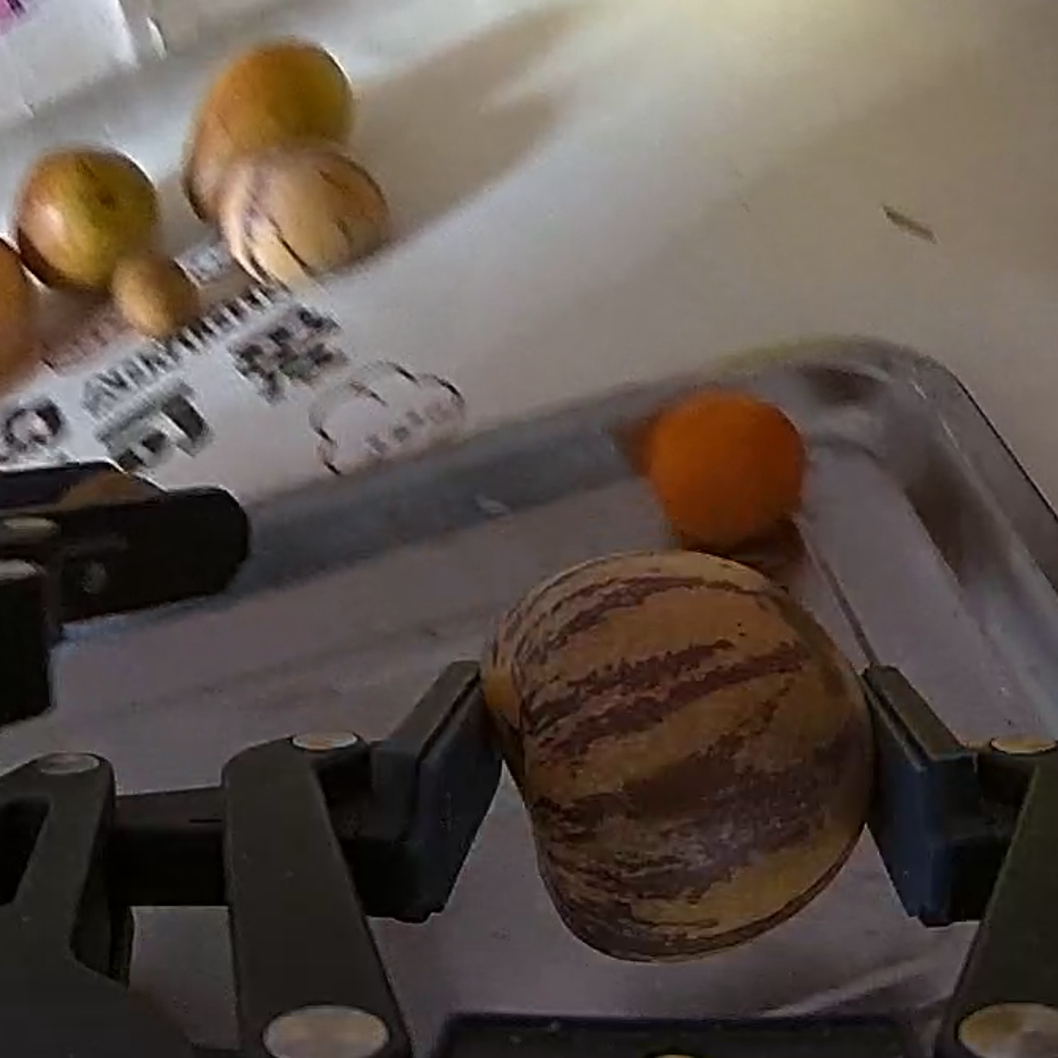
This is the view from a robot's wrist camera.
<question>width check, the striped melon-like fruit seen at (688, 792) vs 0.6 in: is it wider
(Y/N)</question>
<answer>Y</answer>
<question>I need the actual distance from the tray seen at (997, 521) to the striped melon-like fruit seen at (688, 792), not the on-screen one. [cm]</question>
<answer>Roughly 14 cm in a straight line.</answer>
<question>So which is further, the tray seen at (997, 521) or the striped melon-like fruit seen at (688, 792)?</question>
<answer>I'd go with the tray.</answer>
